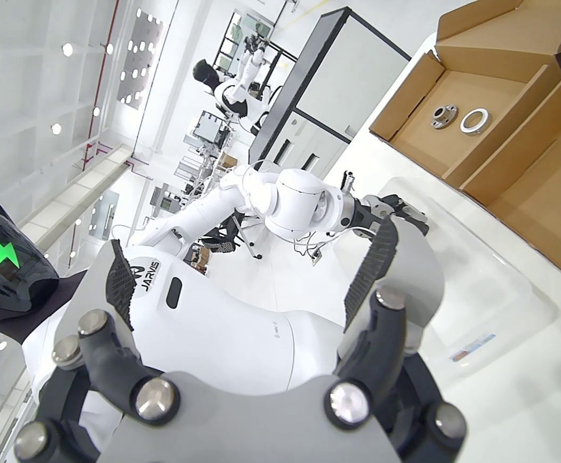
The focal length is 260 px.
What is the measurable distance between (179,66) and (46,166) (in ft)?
9.402

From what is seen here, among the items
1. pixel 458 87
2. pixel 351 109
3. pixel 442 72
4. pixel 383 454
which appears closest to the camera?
pixel 383 454

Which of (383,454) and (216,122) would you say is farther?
(216,122)

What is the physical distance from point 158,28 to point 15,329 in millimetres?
5633

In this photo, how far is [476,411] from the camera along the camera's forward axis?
33.8 centimetres

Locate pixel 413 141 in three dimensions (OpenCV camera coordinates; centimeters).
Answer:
(31.1, -21.3, 62.9)

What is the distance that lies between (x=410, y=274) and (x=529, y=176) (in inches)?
17.94

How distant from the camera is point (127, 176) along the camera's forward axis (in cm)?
506.0

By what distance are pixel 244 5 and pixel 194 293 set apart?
539.2 cm

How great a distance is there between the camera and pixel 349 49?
91.8 cm

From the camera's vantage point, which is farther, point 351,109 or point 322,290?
point 322,290

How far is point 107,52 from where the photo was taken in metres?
3.984

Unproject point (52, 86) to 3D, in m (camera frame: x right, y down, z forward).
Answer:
(-3.313, -2.099, 3.241)

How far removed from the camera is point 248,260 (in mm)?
3830

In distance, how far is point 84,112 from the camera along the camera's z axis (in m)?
4.137

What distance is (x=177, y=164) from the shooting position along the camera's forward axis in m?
5.196

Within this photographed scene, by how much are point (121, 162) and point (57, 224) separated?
1.778m

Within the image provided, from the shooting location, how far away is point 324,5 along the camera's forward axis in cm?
378.3

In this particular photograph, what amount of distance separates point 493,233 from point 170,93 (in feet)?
18.412

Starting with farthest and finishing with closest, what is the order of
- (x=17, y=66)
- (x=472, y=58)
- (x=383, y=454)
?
(x=17, y=66) → (x=472, y=58) → (x=383, y=454)

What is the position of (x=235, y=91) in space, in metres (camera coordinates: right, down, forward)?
(-0.313, -0.931, 1.658)

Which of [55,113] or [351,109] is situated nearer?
[351,109]

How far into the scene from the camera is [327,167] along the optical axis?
3.751ft
